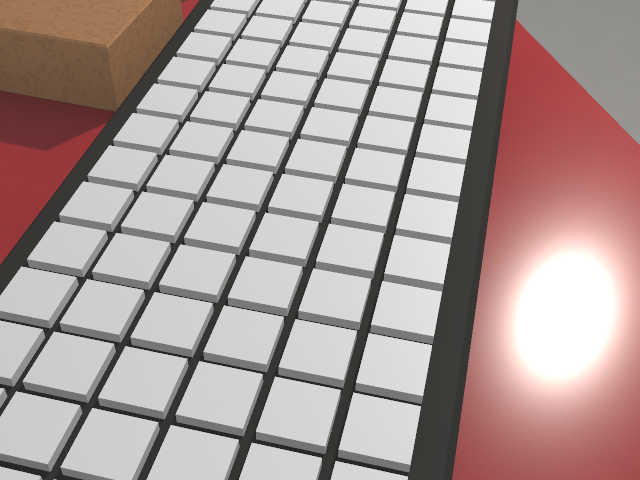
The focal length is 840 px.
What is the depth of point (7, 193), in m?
0.277
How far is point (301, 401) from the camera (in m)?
0.194
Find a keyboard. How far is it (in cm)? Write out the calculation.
Location: (265, 253)
Edge pixels: (19, 240), (484, 240)
Apparent span = 484 - 19 = 465 px
Actual span: about 13.2 cm
Distance = focal length * actual span / apparent span = 840 * 13.2 / 465 = 23.8 cm
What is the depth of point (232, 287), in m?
0.221
